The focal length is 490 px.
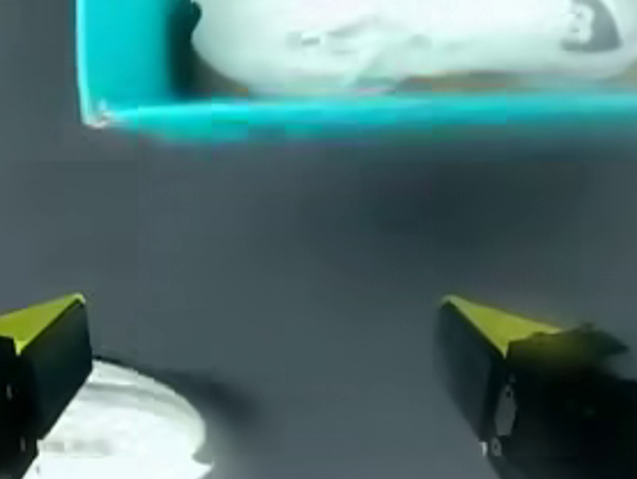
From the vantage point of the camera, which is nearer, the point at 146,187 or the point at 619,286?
the point at 146,187

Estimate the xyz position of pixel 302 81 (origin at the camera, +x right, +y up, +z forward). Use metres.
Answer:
(-0.008, 0.081, 0.240)

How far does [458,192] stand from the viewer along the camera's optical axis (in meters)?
0.321

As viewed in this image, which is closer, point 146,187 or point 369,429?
point 146,187

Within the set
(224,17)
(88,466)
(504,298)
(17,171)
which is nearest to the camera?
(224,17)

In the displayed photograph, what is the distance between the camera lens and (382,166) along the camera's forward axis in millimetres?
314

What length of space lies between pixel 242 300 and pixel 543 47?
0.239 meters

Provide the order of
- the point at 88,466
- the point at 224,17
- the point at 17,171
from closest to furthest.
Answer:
1. the point at 224,17
2. the point at 88,466
3. the point at 17,171

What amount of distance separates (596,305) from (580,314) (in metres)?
0.017

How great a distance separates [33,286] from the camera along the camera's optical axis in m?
0.312

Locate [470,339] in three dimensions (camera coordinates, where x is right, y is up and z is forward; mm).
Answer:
(33, -23, 101)

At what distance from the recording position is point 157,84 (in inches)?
9.13

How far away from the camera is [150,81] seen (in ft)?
0.716

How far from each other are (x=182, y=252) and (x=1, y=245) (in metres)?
0.142

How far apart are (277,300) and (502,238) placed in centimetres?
16.2

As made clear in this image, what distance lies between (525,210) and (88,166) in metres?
0.306

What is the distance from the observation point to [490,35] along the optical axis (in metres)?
0.207

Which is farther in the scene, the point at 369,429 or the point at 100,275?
the point at 369,429

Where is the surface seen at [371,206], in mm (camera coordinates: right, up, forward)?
(34, 21, 318)

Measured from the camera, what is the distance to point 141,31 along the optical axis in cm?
20.4

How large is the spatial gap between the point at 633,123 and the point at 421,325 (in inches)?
9.08

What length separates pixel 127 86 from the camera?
18.4 centimetres

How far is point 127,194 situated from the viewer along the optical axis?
1.002 feet
